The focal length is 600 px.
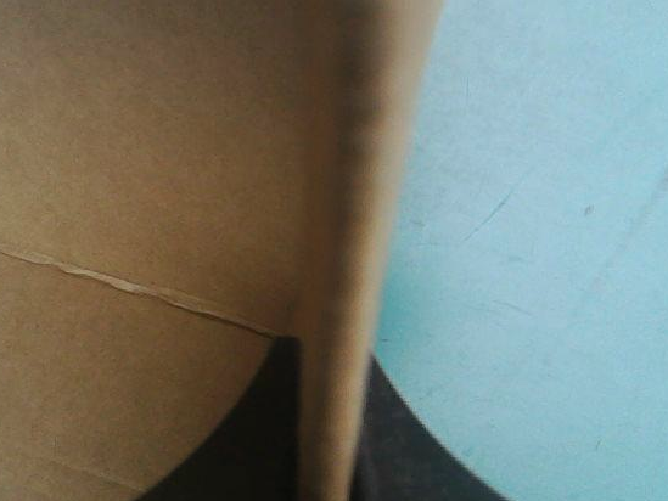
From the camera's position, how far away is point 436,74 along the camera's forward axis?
27.5 centimetres

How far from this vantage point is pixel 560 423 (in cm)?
27.6

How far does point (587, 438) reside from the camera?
0.907 feet

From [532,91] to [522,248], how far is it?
0.235ft

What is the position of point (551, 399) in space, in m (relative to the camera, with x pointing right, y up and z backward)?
(0.097, -0.066, -0.276)

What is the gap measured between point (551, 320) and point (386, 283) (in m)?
0.076

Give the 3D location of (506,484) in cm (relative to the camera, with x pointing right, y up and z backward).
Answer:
(7.6, -10.4, -27.7)

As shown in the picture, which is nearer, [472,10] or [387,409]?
[387,409]

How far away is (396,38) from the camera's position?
267 millimetres

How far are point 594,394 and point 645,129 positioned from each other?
0.121 m

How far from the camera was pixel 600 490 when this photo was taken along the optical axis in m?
0.278

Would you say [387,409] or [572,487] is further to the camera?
[572,487]

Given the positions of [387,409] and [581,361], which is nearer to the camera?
[387,409]

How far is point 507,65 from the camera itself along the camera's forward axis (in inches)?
10.85

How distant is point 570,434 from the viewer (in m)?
0.276

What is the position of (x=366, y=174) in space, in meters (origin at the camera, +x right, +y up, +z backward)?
(0.015, 0.034, -0.270)

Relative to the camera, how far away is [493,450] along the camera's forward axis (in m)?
0.273

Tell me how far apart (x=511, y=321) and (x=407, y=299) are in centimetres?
4.8

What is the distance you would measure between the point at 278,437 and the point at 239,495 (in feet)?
0.053

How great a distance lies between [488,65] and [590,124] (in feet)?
0.175

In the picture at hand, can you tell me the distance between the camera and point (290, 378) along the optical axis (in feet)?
0.330
